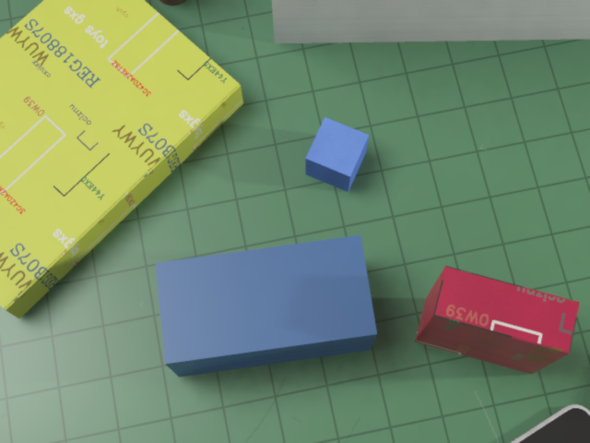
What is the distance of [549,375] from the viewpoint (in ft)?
1.82

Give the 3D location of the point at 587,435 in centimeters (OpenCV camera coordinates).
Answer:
(17.0, 12.4, 53.5)

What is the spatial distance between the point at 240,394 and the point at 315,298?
0.284 feet

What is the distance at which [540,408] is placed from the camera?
1.797 ft

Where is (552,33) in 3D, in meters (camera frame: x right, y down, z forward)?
(0.170, -0.124, 0.609)

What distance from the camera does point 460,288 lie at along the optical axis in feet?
1.58

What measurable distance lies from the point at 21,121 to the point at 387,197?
0.23 metres

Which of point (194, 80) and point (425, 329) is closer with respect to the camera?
point (425, 329)

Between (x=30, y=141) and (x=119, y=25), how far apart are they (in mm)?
94

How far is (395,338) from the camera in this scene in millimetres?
561

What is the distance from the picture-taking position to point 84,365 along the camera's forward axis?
0.56 metres

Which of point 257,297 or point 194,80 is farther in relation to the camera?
point 194,80

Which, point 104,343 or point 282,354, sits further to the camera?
point 104,343

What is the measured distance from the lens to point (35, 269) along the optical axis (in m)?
0.55

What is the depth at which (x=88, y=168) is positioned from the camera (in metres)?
0.56

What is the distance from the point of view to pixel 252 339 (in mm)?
504

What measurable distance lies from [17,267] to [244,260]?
14.0 cm

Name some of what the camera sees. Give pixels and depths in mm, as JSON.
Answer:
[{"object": "box", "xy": [497, 321], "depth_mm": 477}]
